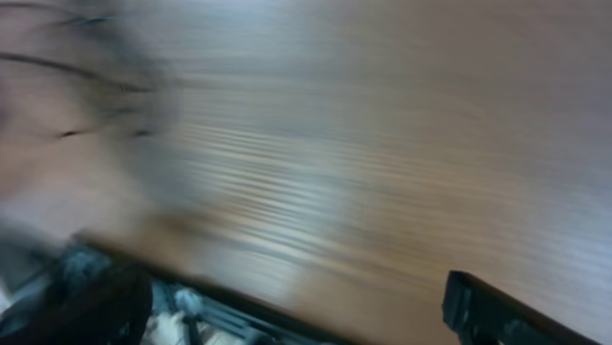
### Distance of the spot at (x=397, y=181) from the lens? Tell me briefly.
The camera sees the spot at (x=397, y=181) at a depth of 22.9 centimeters.

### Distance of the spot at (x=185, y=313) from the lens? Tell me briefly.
The camera sees the spot at (x=185, y=313) at a depth of 41.0 centimeters.

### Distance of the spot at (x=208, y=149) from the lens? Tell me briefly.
The camera sees the spot at (x=208, y=149) at a depth of 29.6 centimeters.

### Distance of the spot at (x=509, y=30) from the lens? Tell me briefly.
The camera sees the spot at (x=509, y=30) at a depth of 16.4 centimeters.

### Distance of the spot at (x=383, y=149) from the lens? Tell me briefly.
The camera sees the spot at (x=383, y=149) at a depth of 22.3 centimeters.

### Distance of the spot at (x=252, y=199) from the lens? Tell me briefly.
The camera sees the spot at (x=252, y=199) at a depth of 30.2 centimeters.

